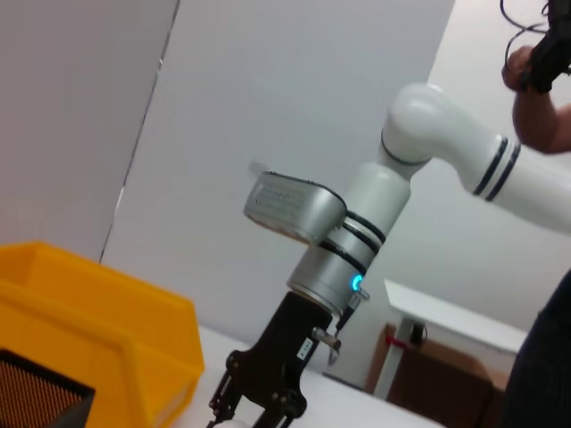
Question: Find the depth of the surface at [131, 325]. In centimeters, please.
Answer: Roughly 55.2 centimeters.

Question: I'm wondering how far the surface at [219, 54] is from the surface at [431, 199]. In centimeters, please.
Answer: Close to 196.8 centimeters.

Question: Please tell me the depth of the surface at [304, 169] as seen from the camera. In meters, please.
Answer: 0.811 meters from the camera.

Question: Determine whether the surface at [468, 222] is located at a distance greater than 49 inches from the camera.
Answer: yes

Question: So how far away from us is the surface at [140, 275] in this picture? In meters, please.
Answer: Its depth is about 0.862 meters.

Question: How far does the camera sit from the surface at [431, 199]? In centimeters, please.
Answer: About 259.3 centimeters.

